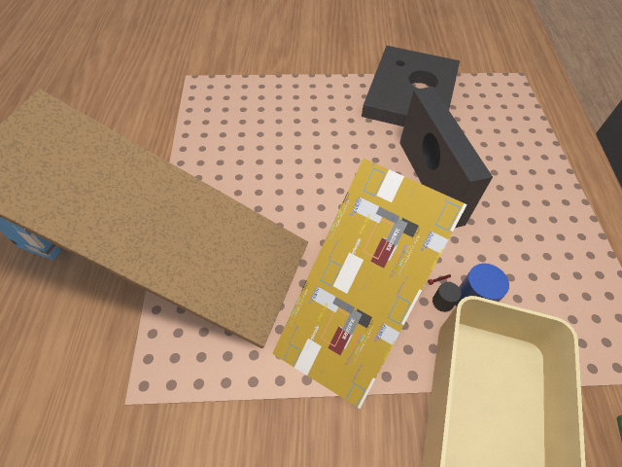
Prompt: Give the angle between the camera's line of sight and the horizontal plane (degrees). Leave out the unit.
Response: 56

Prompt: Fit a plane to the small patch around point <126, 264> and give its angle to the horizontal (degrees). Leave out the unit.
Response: 24

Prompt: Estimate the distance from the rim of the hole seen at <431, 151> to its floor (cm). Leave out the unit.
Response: 1.3

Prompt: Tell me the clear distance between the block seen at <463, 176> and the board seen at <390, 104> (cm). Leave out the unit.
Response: 1.6

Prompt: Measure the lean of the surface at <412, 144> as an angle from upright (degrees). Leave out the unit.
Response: 0

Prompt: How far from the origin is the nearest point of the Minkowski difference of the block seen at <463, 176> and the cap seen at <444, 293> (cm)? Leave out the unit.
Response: 6.8

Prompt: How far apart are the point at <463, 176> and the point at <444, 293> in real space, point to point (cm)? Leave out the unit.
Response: 10.0

